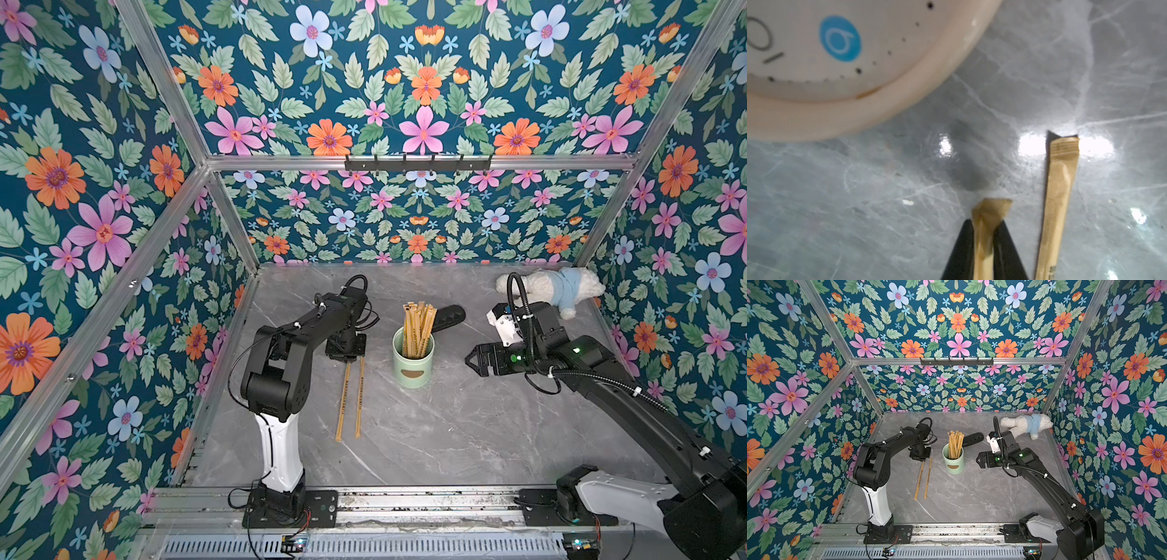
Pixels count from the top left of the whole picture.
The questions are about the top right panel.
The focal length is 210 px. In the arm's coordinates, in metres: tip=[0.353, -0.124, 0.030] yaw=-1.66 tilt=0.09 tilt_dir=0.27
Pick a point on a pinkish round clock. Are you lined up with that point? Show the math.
Pinkish round clock: pixel (826, 20)
Going straight down, the gripper lands at: (988, 201)
Offset right in the picture ≈ -0.039 m
Offset up in the picture ≈ 0.082 m
Picture right, in the arm's axes = (cos(yaw), sin(yaw)) = (cos(-1.66), sin(-1.66)) = (-0.089, -0.996)
Picture up, in the arm's axes = (-sin(yaw), cos(yaw)) = (0.996, -0.089)
Move = offset right × picture right + offset up × picture up = -0.039 × (-0.089, -0.996) + 0.082 × (0.996, -0.089) = (0.085, 0.032) m
New position = tip + move = (0.353, -0.124) + (0.085, 0.032) = (0.438, -0.092) m
Distance to move = √(0.085² + 0.032²) = 0.091 m
Lined up (within 0.02 m)? 0.091 ≥ 0.02, so no
